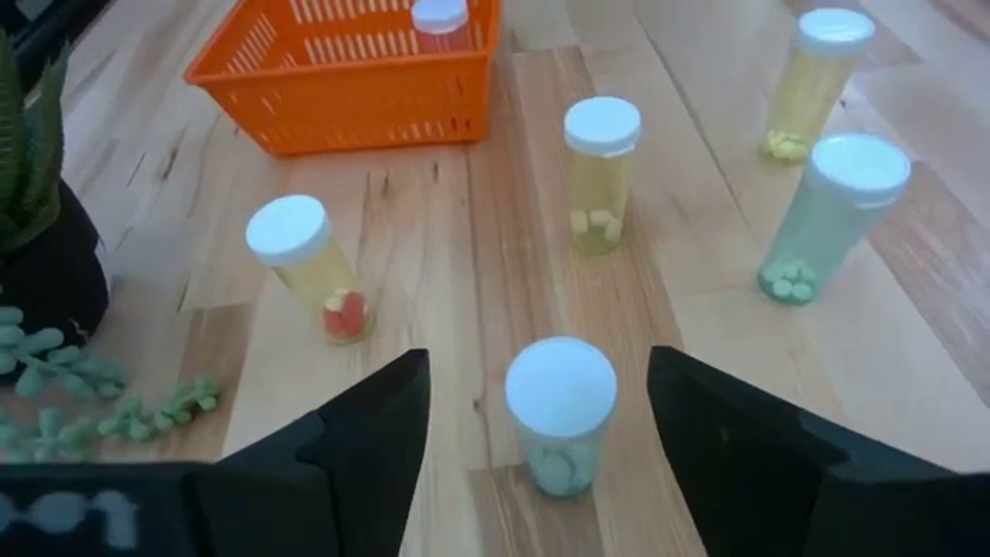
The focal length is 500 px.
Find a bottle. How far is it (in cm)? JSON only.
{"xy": [857, 170], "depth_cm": 14.6}
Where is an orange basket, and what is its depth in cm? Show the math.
Location: (362, 95)
Endpoints: (186, 77), (489, 77)
Size in the image = 489 − 186 = 303 px
Actual size ≈ 14.5 cm
Depth = focal length × actual size ÷ size in the image = 500 × 14.5 ÷ 303 = 23.9 cm
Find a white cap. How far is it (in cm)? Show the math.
Location: (562, 386)
Endpoints: (506, 387), (616, 387)
Size in the image = 616 − 506 = 110 px
Actual size ≈ 2.5 cm
Depth = focal length × actual size ÷ size in the image = 500 × 2.5 ÷ 110 = 11.4 cm
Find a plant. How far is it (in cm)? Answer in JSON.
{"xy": [33, 140], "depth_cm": 16.9}
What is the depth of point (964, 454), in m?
0.15
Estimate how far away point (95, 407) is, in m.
0.20
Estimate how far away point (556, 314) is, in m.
0.20
